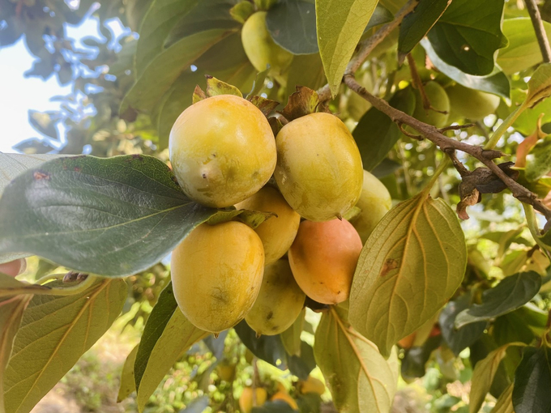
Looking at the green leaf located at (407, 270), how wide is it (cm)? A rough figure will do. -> Around 6 cm, I'd say.
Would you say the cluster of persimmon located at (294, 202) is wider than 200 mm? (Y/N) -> N
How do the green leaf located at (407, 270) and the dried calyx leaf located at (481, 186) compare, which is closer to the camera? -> The dried calyx leaf is closer.
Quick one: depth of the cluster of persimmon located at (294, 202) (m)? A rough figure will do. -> 0.26 m from the camera.
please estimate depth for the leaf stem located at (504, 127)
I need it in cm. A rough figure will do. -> About 28 cm.
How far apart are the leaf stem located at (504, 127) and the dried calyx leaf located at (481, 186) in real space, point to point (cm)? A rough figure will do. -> Around 4 cm.
